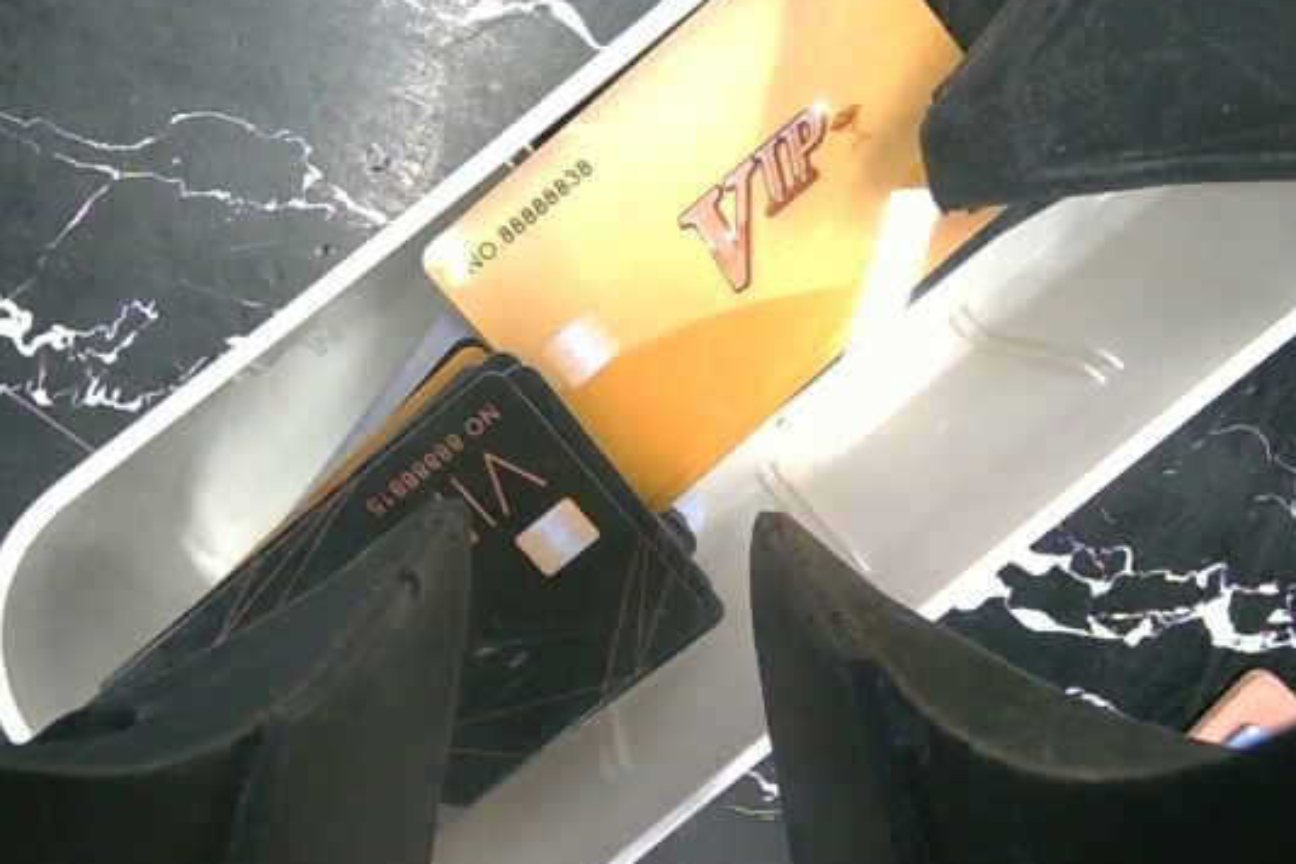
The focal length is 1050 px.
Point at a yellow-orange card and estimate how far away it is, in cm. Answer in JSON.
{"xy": [656, 260], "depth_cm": 16.5}
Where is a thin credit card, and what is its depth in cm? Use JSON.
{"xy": [590, 600], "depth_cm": 16.6}
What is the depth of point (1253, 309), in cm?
16.5
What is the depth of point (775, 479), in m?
0.23
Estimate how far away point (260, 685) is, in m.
0.08
